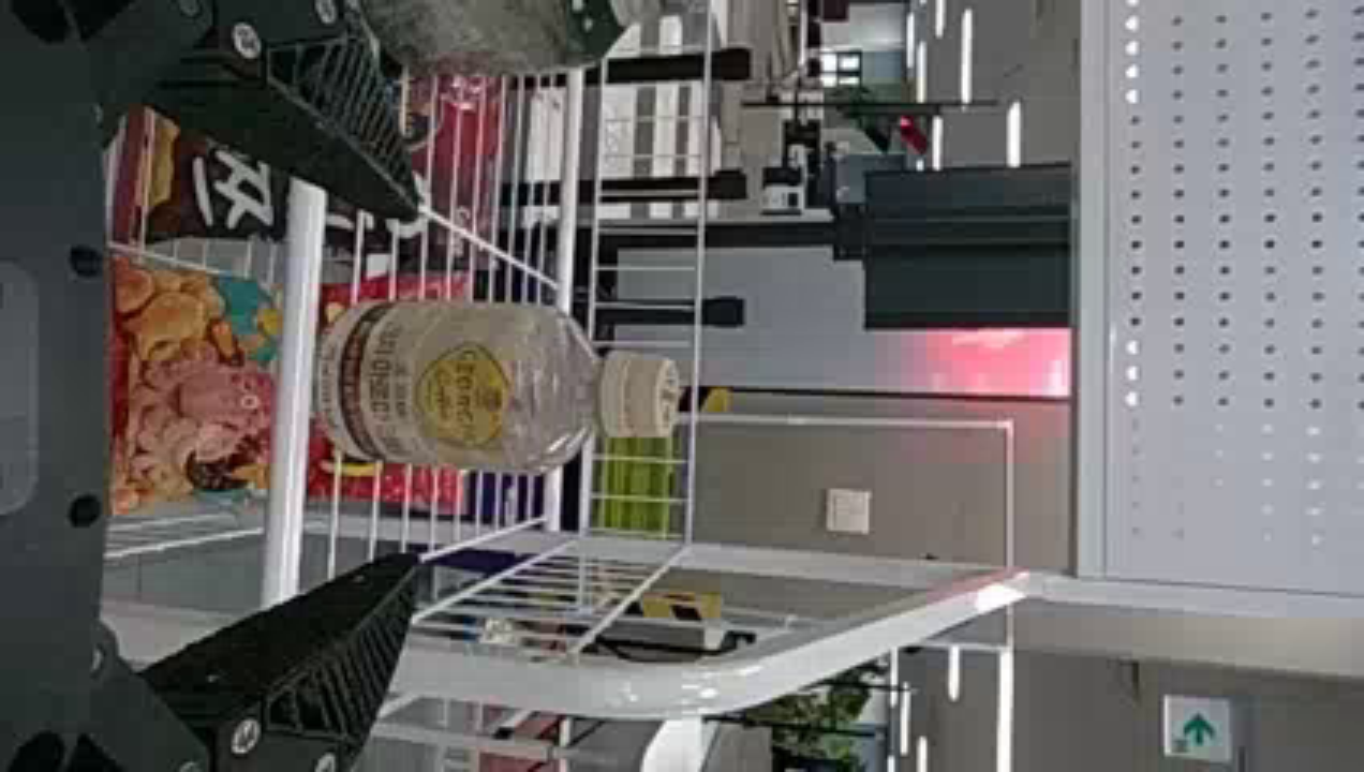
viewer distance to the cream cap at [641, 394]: 9.4 inches
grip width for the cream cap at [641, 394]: 1.2 inches
